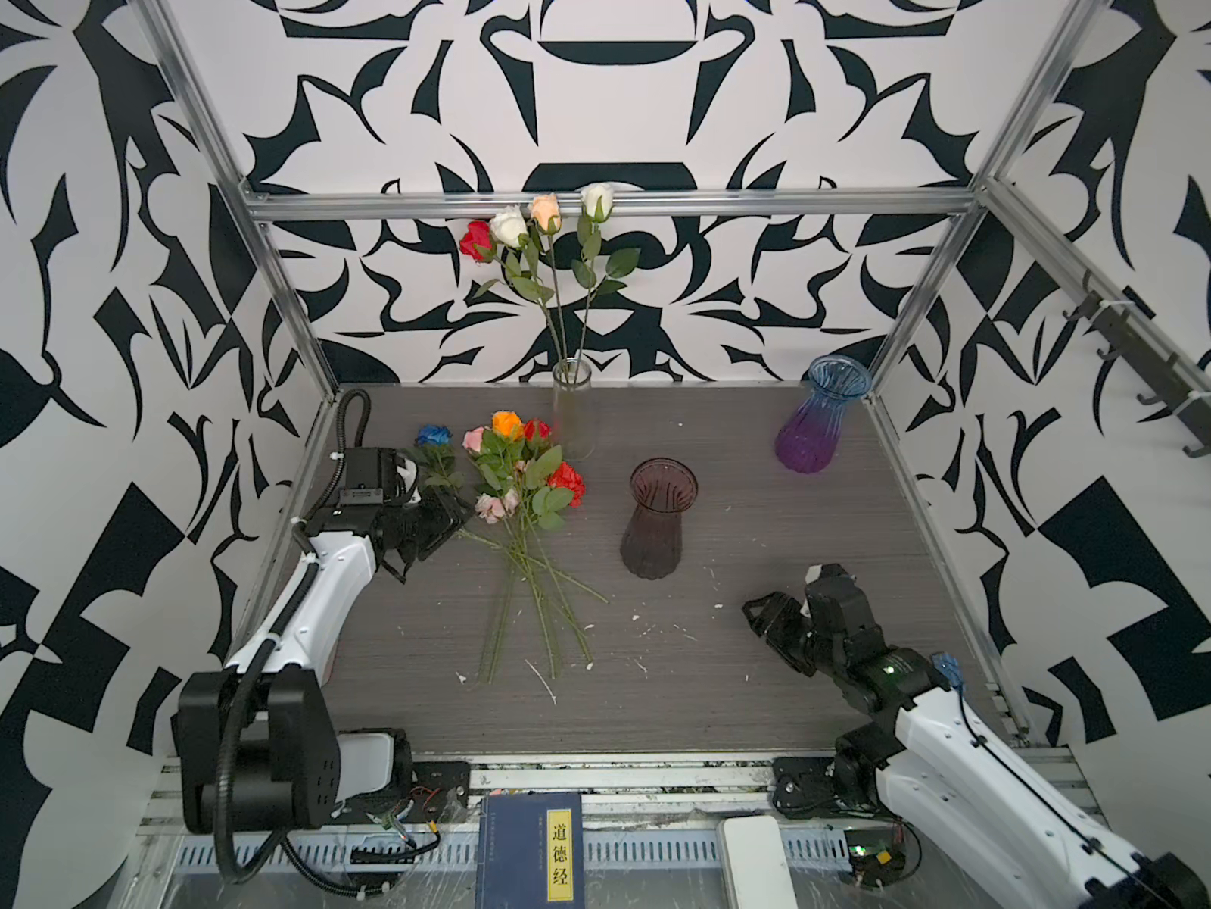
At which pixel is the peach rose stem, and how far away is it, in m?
(546, 210), 0.888 m
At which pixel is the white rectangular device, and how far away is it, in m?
(754, 859), 0.664 m
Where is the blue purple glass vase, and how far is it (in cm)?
(835, 380), 101.1 cm
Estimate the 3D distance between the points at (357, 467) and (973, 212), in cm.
104.9
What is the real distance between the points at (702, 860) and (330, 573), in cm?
57.8
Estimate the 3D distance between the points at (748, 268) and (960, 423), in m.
0.463
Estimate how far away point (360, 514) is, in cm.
62.0
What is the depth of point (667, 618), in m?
0.913
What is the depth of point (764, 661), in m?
0.868
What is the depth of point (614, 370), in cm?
126.2
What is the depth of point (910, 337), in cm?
115.9
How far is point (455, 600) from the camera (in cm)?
92.9
